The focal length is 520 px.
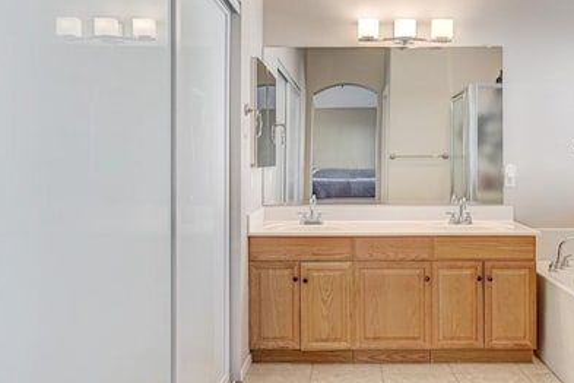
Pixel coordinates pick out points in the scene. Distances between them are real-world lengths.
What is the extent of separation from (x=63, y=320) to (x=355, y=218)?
2700mm

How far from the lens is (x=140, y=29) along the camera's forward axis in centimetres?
153

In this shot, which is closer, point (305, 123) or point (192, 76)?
point (192, 76)

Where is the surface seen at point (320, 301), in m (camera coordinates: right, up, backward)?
(0.21, -0.66, -3.15)

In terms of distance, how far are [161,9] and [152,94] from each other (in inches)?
11.3

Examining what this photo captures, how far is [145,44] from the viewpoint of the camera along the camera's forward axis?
1.57 metres

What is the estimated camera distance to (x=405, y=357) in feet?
10.4

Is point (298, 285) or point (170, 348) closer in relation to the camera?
point (170, 348)

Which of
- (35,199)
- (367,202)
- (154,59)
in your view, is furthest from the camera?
(367,202)

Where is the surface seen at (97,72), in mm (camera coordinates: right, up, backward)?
(-440, 280, -1269)

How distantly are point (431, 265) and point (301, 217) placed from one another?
0.98m

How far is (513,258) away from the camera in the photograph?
3.03 meters

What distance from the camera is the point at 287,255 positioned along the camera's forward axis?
314 cm

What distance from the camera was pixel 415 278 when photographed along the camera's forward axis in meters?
3.08

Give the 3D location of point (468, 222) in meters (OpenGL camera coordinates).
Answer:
(1.23, -0.21, -3.46)

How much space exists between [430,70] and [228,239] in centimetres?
190

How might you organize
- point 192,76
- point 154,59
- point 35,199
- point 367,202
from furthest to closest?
1. point 367,202
2. point 192,76
3. point 154,59
4. point 35,199

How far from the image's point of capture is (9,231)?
0.95m

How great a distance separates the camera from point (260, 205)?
11.6 ft

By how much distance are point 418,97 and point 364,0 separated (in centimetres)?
79

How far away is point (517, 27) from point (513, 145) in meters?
0.84

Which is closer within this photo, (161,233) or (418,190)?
(161,233)

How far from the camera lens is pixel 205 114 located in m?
2.34
